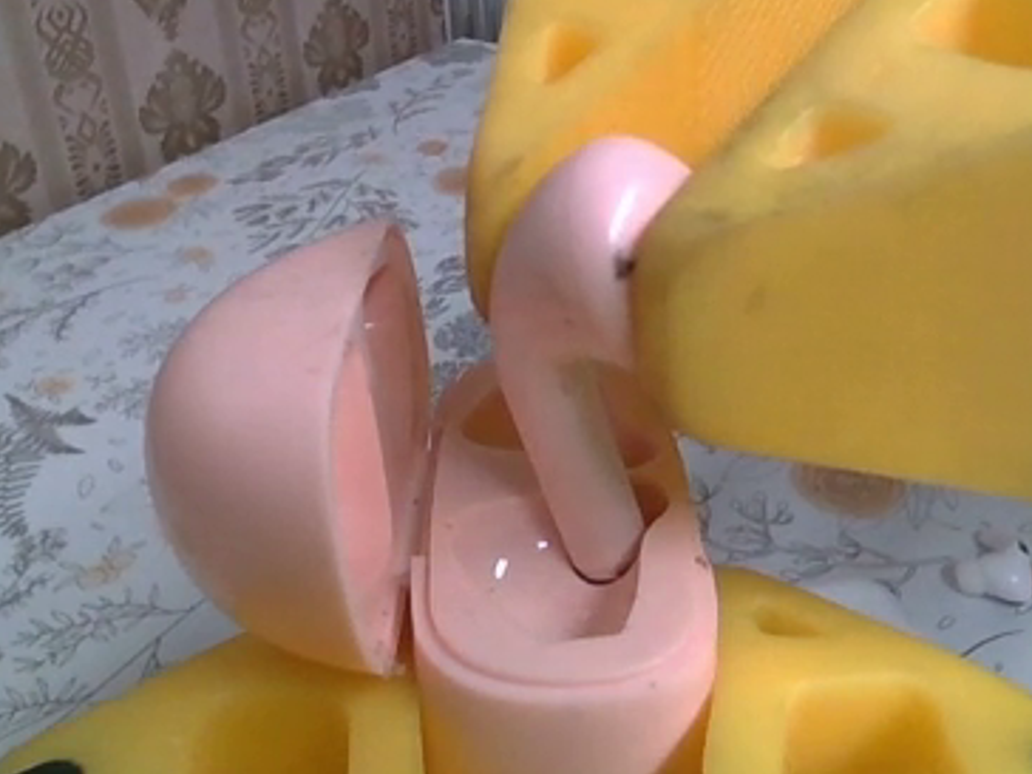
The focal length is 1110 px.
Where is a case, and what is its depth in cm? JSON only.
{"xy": [562, 636], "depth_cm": 7.2}
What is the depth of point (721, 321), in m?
0.064
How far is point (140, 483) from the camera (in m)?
0.403
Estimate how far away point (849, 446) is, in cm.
6.8
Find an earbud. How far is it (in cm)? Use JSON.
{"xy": [574, 310], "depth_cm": 6.9}
